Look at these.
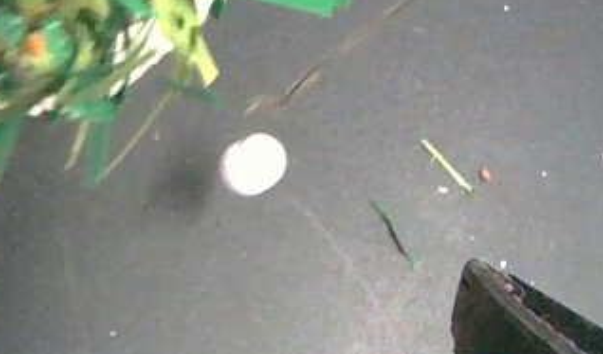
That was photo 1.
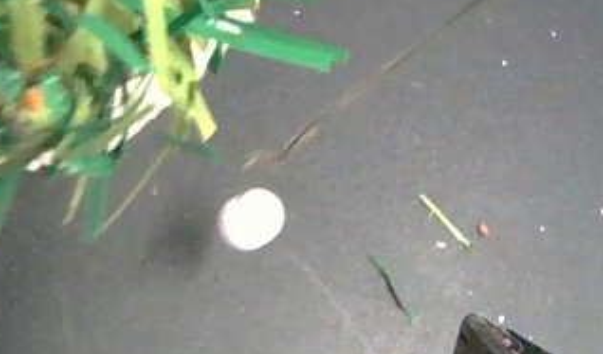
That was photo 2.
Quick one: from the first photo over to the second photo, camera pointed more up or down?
Up.
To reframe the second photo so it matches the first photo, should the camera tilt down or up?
Down.
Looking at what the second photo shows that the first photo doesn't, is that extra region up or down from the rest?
Up.
